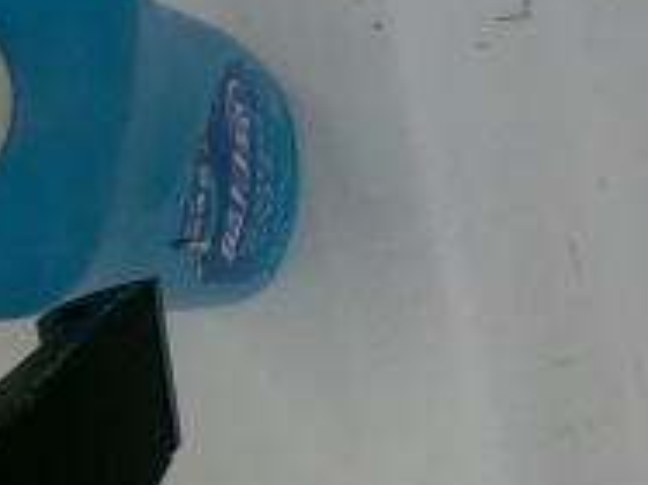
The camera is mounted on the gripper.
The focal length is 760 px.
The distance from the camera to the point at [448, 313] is 28.7 cm.
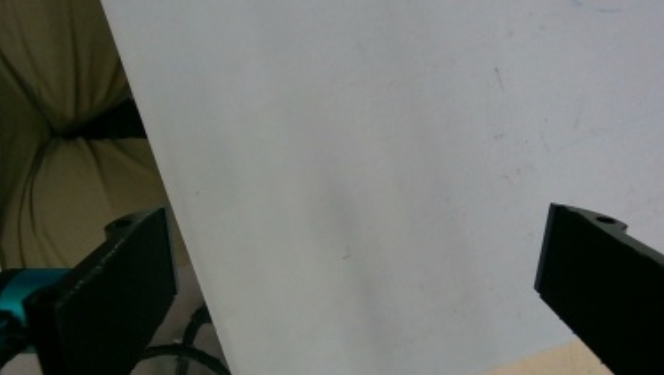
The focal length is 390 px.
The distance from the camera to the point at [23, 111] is 38.2 cm.
